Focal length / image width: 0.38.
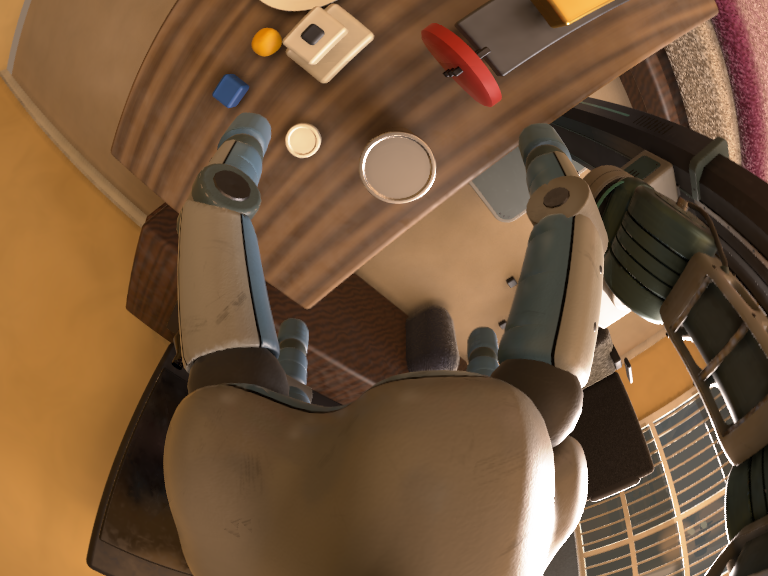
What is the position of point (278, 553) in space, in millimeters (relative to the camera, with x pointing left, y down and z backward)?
(15, 37, -26)

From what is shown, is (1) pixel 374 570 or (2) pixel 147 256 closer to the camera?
(1) pixel 374 570

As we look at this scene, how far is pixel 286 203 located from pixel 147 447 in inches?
33.78

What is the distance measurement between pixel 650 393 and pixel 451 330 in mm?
2060

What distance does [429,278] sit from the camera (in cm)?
155.9

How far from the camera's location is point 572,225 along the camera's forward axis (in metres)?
0.060

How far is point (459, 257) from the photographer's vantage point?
1.462 meters

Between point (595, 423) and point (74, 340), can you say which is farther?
point (595, 423)

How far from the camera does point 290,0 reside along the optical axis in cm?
24.6

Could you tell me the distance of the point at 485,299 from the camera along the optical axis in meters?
1.642

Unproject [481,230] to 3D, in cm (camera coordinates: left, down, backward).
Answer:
(-47.9, -28.2, -135.3)

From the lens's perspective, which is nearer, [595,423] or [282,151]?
[282,151]

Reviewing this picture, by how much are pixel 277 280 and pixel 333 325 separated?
622 millimetres

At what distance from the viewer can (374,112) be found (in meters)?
0.377

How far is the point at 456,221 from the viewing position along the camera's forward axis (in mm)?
1331

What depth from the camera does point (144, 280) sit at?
0.853m

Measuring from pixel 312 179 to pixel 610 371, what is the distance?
162.6 cm

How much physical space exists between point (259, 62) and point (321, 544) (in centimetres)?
50.7

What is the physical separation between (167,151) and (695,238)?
754mm

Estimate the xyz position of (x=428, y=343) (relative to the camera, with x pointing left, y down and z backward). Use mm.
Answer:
(-221, 275, -1411)

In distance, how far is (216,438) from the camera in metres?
0.034

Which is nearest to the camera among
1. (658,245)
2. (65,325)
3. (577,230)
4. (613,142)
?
(577,230)

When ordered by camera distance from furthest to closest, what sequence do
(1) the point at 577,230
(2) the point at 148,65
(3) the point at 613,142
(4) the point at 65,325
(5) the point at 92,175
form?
(5) the point at 92,175 → (4) the point at 65,325 → (3) the point at 613,142 → (2) the point at 148,65 → (1) the point at 577,230
